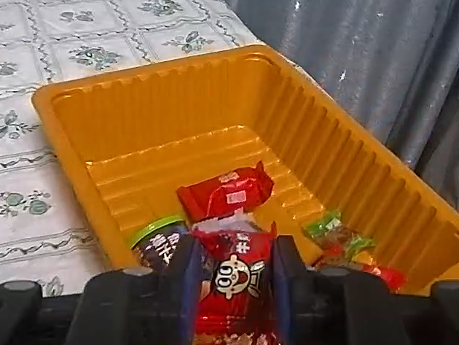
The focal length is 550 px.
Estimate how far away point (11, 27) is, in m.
0.558
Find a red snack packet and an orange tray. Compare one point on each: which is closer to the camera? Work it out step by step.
Red snack packet: pixel (242, 188), depth ≈ 39.1 cm
Orange tray: pixel (133, 136), depth ≈ 43.7 cm
Depths: 39.1 < 43.7
Closer to the camera: red snack packet
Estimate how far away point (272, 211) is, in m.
0.417
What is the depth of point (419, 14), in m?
1.336
